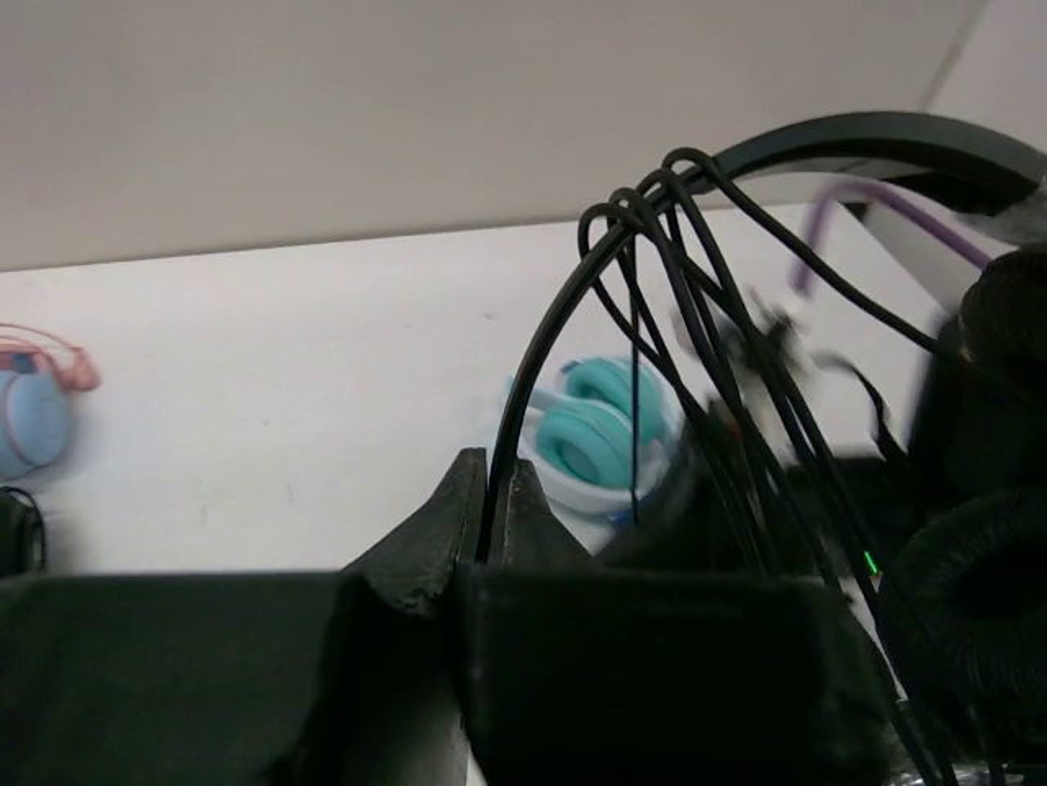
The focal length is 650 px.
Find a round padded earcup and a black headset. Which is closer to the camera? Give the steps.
Round padded earcup: at (583, 438), depth ≈ 47.6 cm
Black headset: at (975, 654), depth ≈ 14.3 cm
Depths: 14.3 < 47.6
Closer to the camera: black headset
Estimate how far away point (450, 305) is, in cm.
66.3
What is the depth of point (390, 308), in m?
0.651
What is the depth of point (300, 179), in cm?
64.5
